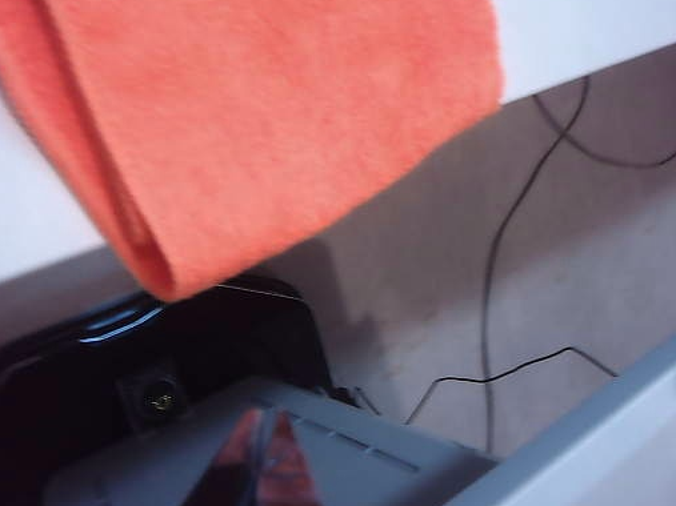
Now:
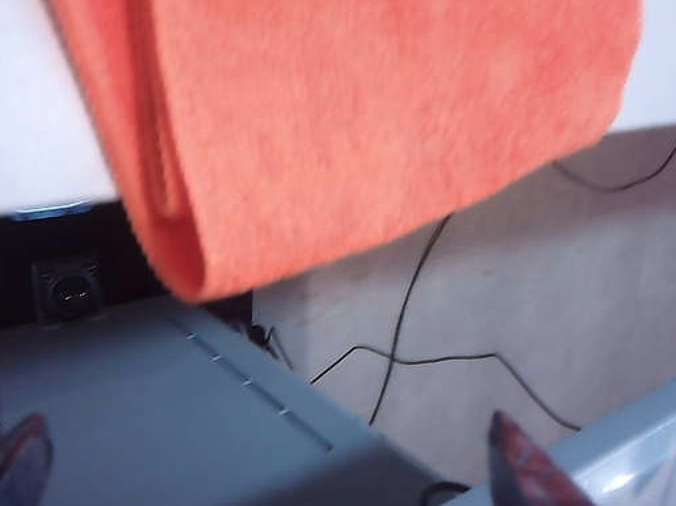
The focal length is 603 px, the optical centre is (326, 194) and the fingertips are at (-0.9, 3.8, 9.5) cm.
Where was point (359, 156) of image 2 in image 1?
[280, 167]
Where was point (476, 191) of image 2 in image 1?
[392, 170]
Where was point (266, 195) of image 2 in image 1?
[209, 210]
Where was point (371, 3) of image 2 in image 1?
[255, 58]
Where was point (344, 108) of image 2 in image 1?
[257, 136]
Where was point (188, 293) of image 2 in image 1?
[167, 295]
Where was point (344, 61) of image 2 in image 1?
[247, 104]
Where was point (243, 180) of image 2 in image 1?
[188, 204]
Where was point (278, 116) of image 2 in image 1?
[204, 154]
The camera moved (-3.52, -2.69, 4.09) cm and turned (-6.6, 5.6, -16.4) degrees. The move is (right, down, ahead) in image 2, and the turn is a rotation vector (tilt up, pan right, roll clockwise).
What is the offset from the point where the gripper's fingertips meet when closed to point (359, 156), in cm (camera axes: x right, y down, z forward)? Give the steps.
Same point in image 1: (280, 167)
Lens distortion: small
Without the rotation = (280, 167) rotated by (6.6, -5.6, 16.4) degrees = (240, 76)
Shift in x = 240 − 359 = -119 px
Pixels from centre = 240 − 326 = -86 px
Depth = (focal length × move right − pixels from centre × move ahead) / shift = (603 × (-3.52) − (-86) × 4.09) / (-119) = (-2122.56 − (-351.74)) / (-119) = -1770.82 / (-119) = 14.9 cm
Right of the camera = (x − centre x) × depth / focal length = (359 − 326) × 14.9 / 603 = 0.8 cm
Down from the camera = (y − centre y) × depth / focal length = (156 − 194) × 14.9 / 603 = -0.9 cm
From the fingertips = (right, down, depth) − fingertips = (0.8, -0.9, 14.9) − (-0.9, 3.8, 9.5) = (1.7, -4.7, 5.4) cm
Between the fingers? no
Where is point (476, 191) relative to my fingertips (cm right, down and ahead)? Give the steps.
Same point in image 1: (392, 170)
Lens distortion: small
Without the rotation = (392, 170) rotated by (6.6, -5.6, 16.4) degrees = (348, 112)
Shift in x = 348 − 476 = -128 px
Pixels from centre = 348 − 326 = 22 px
Depth = (focal length × move right − pixels from centre × move ahead) / shift = (603 × (-3.52) − 22 × 4.09) / (-128) = (-2122.56 − 89.98) / (-128) = -2212.54 / (-128) = 17.3 cm
Right of the camera = (x − centre x) × depth / focal length = (476 − 326) × 17.3 / 603 = 4.3 cm
Down from the camera = (y − centre y) × depth / focal length = (191 − 194) × 17.3 / 603 = -0.1 cm
From the fingertips = (right, down, depth) − fingertips = (4.3, -0.1, 17.3) − (-0.9, 3.8, 9.5) = (5.2, -3.9, 7.8) cm
Between the fingers? no
